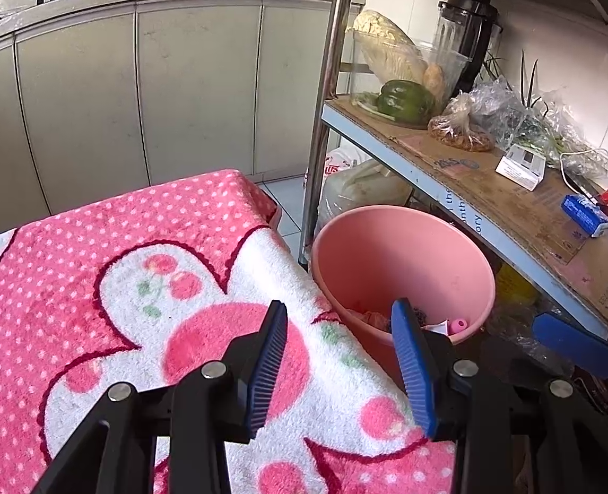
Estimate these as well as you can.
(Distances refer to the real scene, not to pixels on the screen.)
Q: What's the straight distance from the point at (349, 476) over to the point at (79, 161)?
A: Roughly 109.6 cm in a straight line.
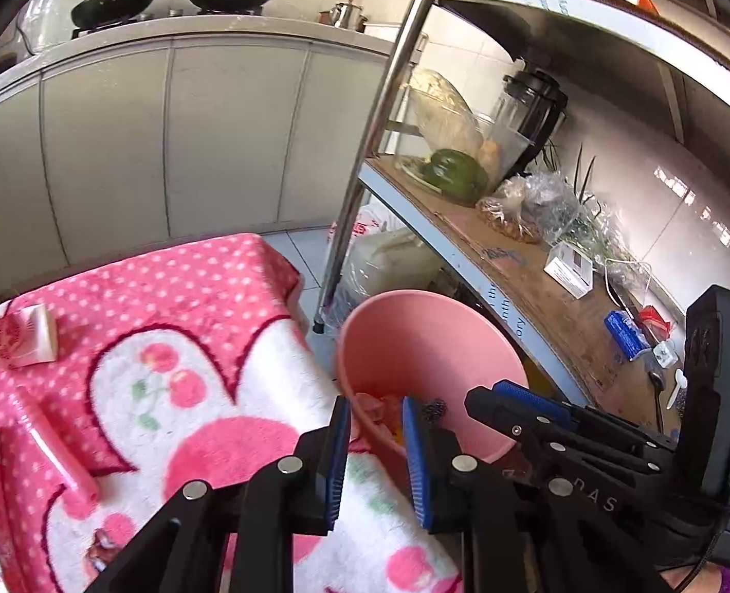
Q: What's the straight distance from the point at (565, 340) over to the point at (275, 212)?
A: Roughly 102.3 cm in a straight line.
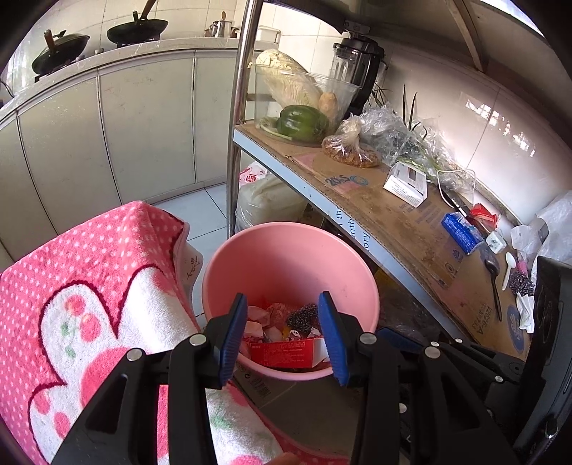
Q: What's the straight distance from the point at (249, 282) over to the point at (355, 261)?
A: Roughly 17.9 cm in a straight line.
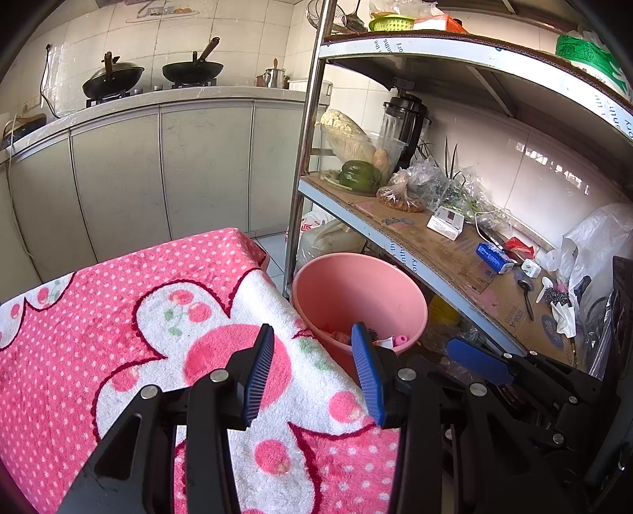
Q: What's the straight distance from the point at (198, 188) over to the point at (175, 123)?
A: Roughly 31.0 cm in a straight line.
